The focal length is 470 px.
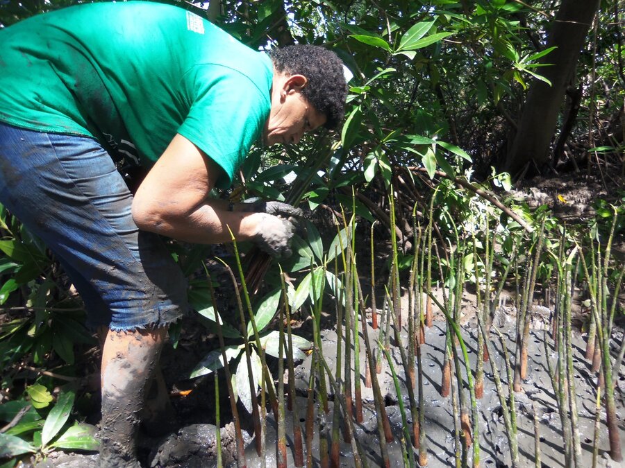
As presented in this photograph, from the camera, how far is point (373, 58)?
6.16ft

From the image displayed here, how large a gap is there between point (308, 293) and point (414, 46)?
898 mm

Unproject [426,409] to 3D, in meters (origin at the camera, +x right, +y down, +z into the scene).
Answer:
(0.37, 0.57, 1.51)

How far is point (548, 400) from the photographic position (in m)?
1.53

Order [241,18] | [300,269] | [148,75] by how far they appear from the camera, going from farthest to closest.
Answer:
1. [241,18]
2. [300,269]
3. [148,75]

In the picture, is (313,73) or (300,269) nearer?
(313,73)

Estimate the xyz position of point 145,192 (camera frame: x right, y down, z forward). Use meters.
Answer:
(-0.38, -0.09, 1.05)

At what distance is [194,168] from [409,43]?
33.7 inches

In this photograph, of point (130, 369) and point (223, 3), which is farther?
point (223, 3)

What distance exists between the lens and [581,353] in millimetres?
1753

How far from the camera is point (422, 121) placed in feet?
6.13

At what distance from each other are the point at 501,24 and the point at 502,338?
3.48ft

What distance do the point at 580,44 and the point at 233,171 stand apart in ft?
8.64

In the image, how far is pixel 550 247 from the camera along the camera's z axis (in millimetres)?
1904

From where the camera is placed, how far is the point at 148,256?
1193mm

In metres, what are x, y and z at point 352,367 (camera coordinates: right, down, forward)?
(0.15, 0.50, 1.74)

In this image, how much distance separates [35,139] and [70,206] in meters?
0.17

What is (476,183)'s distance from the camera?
231 cm

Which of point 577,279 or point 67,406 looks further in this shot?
point 577,279

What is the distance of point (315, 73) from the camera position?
1.24 m

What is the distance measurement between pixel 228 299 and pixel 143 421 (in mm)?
716

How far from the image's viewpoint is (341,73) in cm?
130

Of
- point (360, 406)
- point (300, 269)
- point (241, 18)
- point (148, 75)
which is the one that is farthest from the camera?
point (241, 18)
